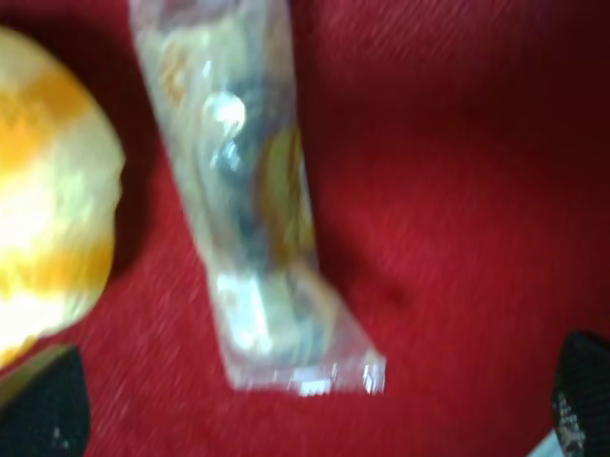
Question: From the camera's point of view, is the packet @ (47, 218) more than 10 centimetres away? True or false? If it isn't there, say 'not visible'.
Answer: true

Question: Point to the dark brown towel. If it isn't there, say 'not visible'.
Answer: not visible

